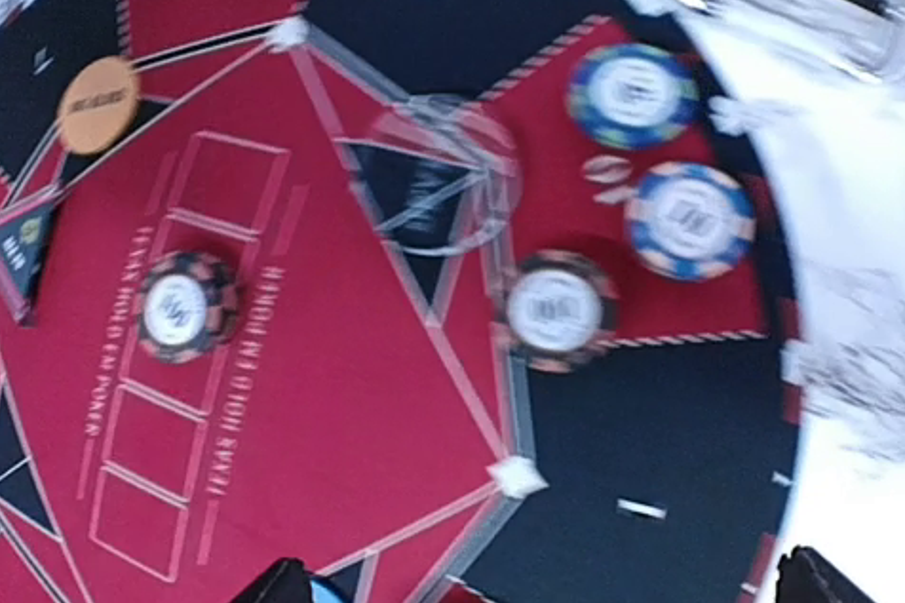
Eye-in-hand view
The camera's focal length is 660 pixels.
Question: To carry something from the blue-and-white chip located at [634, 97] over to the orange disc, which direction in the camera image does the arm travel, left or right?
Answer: left

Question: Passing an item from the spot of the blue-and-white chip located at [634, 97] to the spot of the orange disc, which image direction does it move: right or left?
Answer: left

